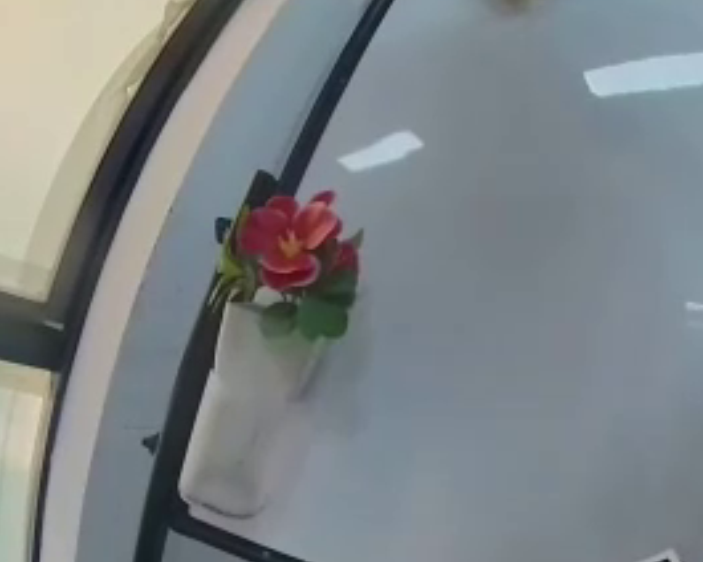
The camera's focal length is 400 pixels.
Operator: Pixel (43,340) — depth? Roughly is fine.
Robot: 0.63 meters.
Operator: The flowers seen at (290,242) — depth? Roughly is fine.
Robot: 0.25 meters.
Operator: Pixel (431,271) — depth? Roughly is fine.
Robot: 0.34 meters.
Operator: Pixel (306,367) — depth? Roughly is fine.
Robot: 0.27 meters.
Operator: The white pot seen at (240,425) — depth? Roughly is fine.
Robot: 0.26 meters.
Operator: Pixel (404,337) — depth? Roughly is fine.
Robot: 0.33 meters.
